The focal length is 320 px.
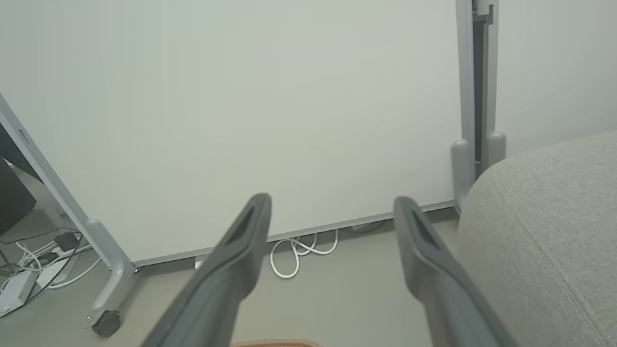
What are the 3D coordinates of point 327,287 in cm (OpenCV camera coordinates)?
(4.5, 27.3, 73.3)

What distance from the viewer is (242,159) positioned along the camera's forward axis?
737 mm

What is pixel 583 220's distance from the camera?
0.844ft

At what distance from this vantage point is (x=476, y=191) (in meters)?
0.41

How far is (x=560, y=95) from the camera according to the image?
608 mm

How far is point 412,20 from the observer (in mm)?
571

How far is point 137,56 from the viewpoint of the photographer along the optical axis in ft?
2.11

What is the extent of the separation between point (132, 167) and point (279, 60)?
438mm

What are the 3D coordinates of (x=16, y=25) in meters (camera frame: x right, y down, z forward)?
(-0.566, -0.287, 0.629)

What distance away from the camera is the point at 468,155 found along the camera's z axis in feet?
2.26

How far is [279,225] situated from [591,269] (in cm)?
67.2

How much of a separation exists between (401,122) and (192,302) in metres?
0.65

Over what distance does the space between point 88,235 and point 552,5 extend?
1189mm

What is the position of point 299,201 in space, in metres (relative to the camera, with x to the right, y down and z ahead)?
(-0.023, 0.072, 0.785)

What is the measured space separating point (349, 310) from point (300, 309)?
11.7 centimetres

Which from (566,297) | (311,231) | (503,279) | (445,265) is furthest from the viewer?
(311,231)

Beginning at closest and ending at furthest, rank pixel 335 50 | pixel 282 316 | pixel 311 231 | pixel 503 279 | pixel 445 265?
pixel 445 265 < pixel 503 279 < pixel 335 50 < pixel 282 316 < pixel 311 231

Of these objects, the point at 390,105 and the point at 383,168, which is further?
the point at 383,168

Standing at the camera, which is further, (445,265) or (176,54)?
(176,54)

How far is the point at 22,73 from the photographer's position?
67.5cm

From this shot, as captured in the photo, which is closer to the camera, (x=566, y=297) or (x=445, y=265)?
(x=445, y=265)

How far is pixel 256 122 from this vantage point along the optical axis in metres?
0.69

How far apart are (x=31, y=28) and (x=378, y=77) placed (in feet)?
2.23
